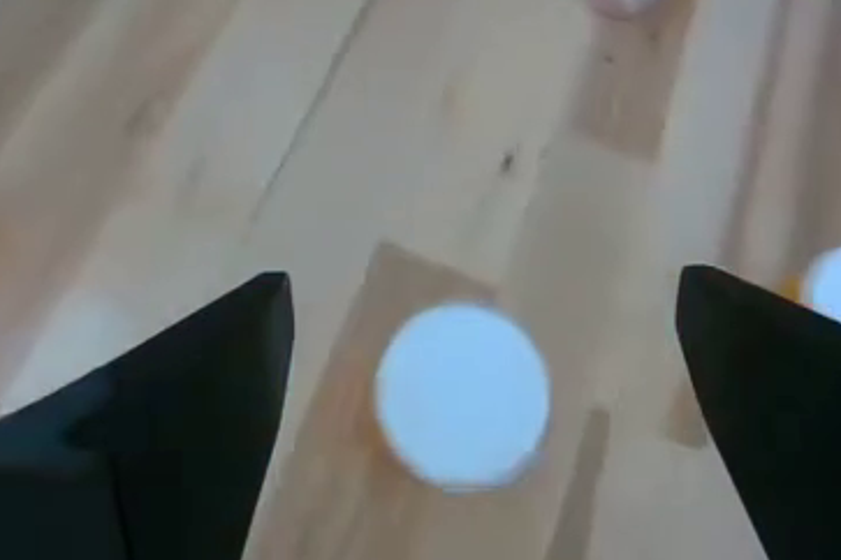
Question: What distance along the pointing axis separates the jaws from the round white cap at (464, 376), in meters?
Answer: 0.065 m

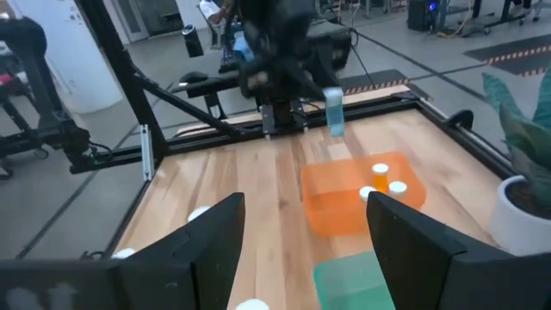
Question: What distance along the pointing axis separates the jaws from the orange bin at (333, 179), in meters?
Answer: 0.400 m

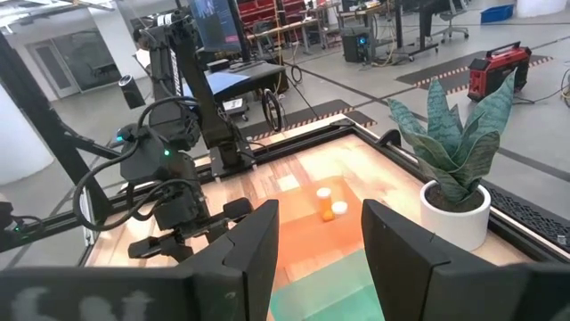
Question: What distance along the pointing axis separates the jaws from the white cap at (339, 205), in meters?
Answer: 0.341 m

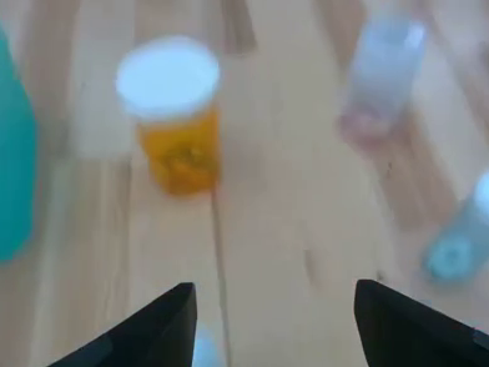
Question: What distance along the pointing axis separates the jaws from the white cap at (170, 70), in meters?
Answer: 0.099 m

